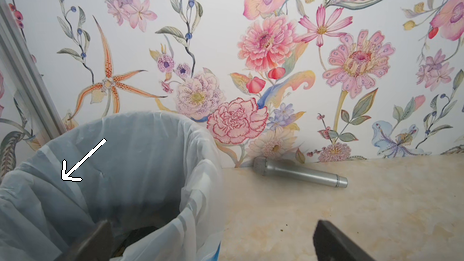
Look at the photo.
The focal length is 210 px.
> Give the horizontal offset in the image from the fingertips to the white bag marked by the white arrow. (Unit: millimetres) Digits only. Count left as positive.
217
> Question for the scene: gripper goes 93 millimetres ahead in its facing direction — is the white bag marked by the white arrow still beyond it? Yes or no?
Yes
